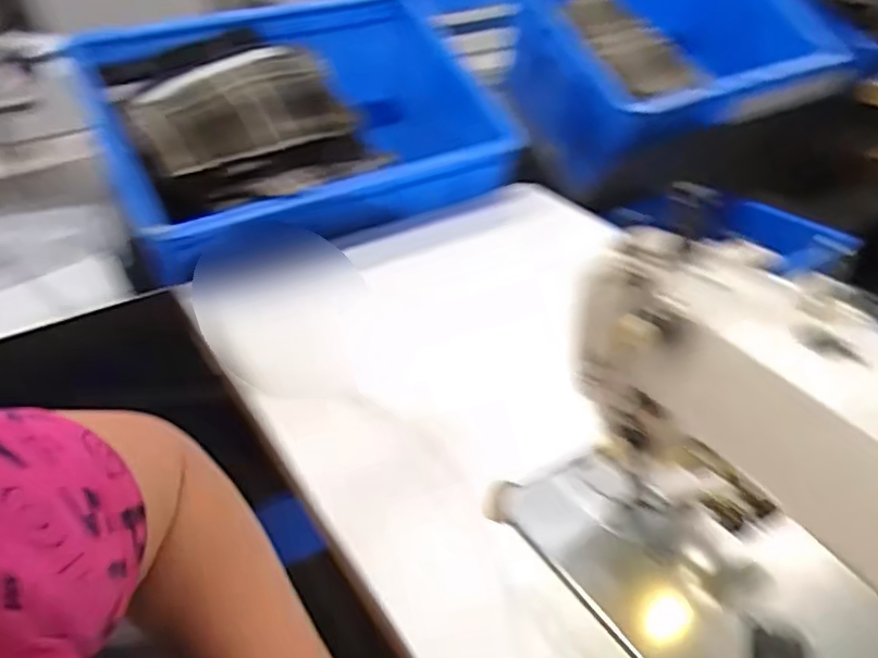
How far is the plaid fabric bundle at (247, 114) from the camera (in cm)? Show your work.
Endpoints: (102, 69), (392, 161)
Physical size ≈ 42.1 cm
Apparent size = √((392 − 102)² + (161 − 69)²) = 304 px
Focal length ≈ 680 px
Depth = focal length × physical size / apparent size = 680 × 42.1 / 304 = 94.2 cm
